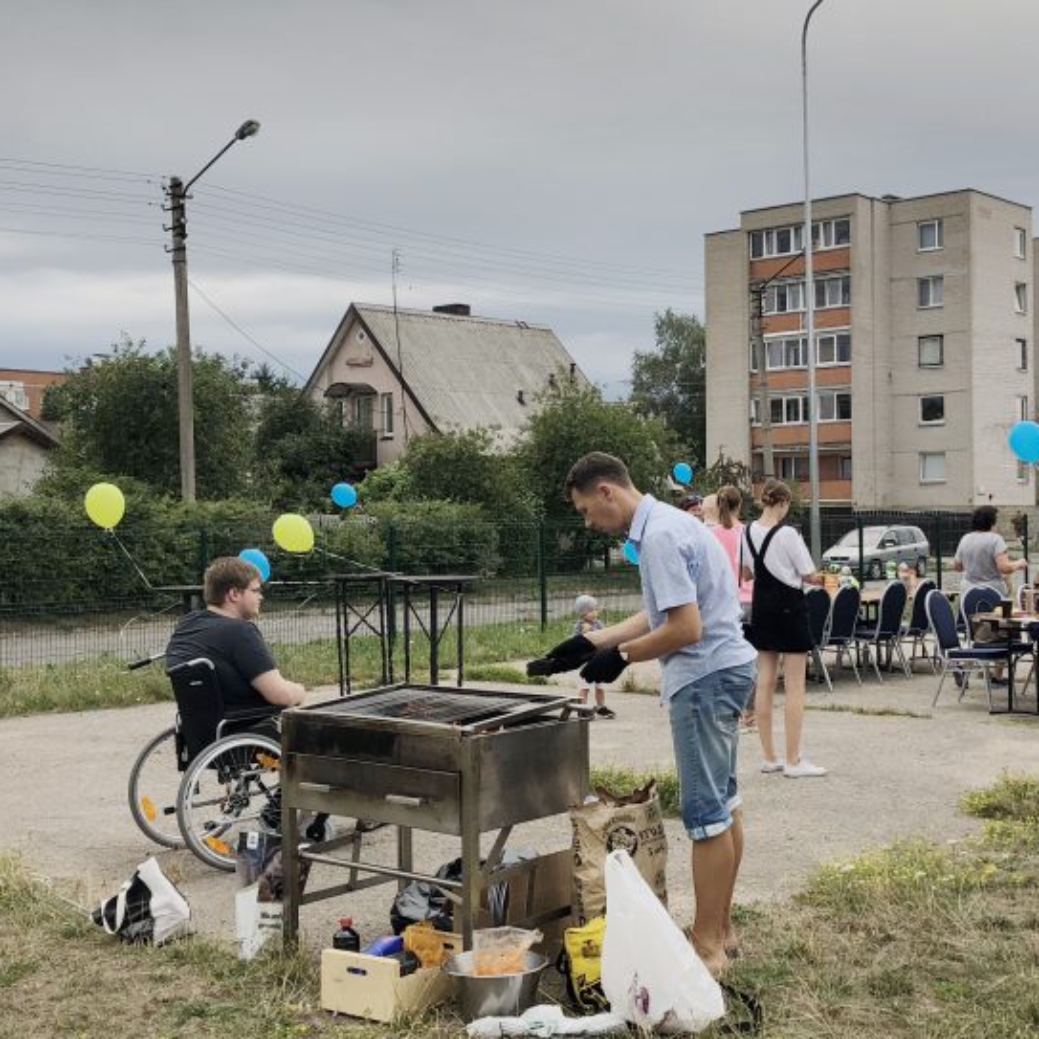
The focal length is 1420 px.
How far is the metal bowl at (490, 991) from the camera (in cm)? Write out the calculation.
Endpoints: (446, 968), (545, 968)
Actual size: about 30.9 cm
Size in the image = 545 - 446 = 99 px
Distance from the camera = focal length * actual size / size in the image = 1420 * 30.9 / 99 = 443.2 cm
